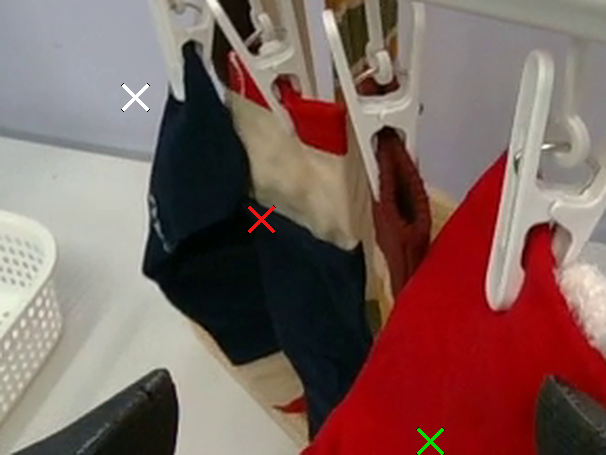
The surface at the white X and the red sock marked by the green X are 76.4 cm apart.
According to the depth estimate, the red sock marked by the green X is 18.3 cm from the camera.
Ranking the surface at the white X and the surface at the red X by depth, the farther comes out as the surface at the white X.
